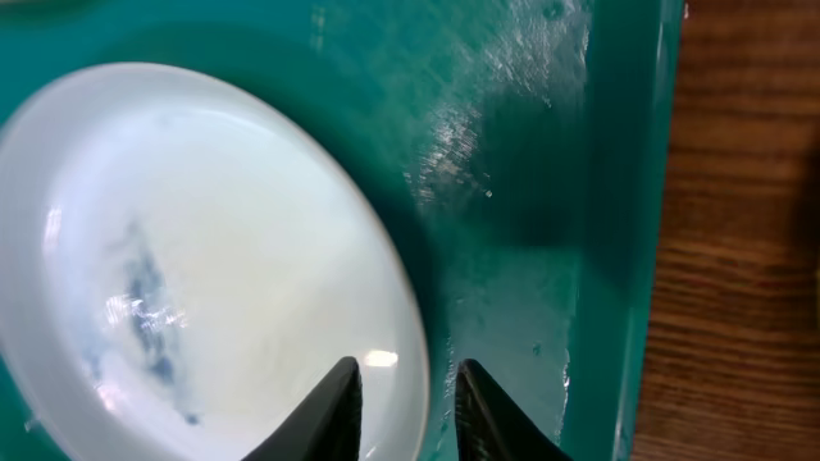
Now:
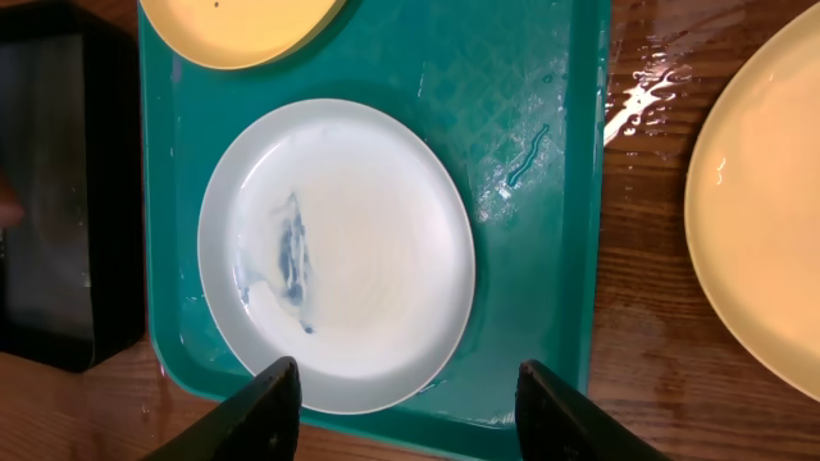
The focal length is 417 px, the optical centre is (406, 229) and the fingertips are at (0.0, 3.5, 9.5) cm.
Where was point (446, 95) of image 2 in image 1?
[364, 46]
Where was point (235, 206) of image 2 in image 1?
[45, 241]
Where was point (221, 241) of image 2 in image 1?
[35, 290]
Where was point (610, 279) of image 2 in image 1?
[655, 364]
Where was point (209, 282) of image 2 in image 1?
[24, 351]
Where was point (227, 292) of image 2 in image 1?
[60, 365]
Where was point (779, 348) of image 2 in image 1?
out of view
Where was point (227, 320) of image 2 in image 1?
[64, 406]
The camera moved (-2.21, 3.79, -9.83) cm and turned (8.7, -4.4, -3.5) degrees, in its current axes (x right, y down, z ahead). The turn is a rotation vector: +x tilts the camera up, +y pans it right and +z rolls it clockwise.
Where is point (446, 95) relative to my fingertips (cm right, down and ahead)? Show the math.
Match in image 1: (364, 46)
Lens distortion: small
Without the rotation = (364, 46) rotated by (-8.7, 4.4, 3.5) degrees = (406, 117)
Shift in x = 406 - 446 = -40 px
Pixels from centre = 406 - 406 = 0 px
Depth = (focal length · move right - pixels from centre · move ahead) / shift = (417 · (-2.21) - 0 · (-9.83)) / (-40) = (-921.57 - 0) / (-40) = -921.57 / (-40) = 23.0 cm
Right of the camera = (x - centre x) · depth / focal length = (446 - 406) · 23.0 / 417 = 2.2 cm
Down from the camera = (y - centre y) · depth / focal length = (95 - 229) · 23.0 / 417 = -7.4 cm
Offset = (right, down, depth) - fingertips = (2.2, -7.4, 23.0) - (0.0, 3.5, 9.5) = (2.2, -10.9, 13.5) cm
Between the fingers? no
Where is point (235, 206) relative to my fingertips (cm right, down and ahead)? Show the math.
Match in image 1: (45, 241)
Lens distortion: small
Without the rotation = (45, 241) rotated by (-8.7, 4.4, 3.5) degrees = (92, 282)
Shift in x = 92 - 235 = -143 px
Pixels from centre = 92 - 406 = -314 px
Depth = (focal length · move right - pixels from centre · move ahead) / shift = (417 · (-2.21) - (-314) · (-9.83)) / (-143) = (-921.57 - 3086.62) / (-143) = -4008.19 / (-143) = 28.0 cm
Right of the camera = (x - centre x) · depth / focal length = (235 - 406) · 28.0 / 417 = -11.5 cm
Down from the camera = (y - centre y) · depth / focal length = (206 - 229) · 28.0 / 417 = -1.5 cm
Offset = (right, down, depth) - fingertips = (-11.5, -1.5, 28.0) - (0.0, 3.5, 9.5) = (-11.5, -5.0, 18.5) cm
Between the fingers? no
